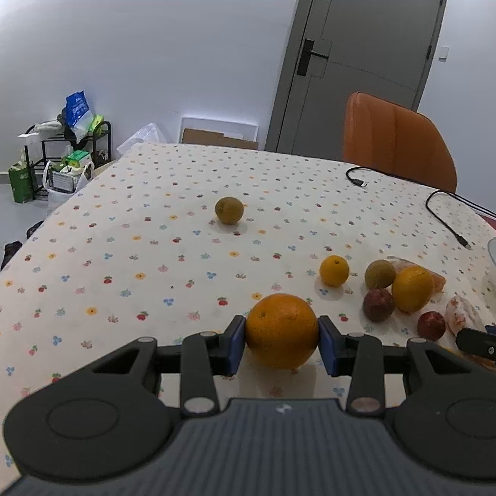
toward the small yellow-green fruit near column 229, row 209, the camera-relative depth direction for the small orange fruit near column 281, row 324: farther
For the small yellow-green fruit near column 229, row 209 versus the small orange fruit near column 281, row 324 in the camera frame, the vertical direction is up.
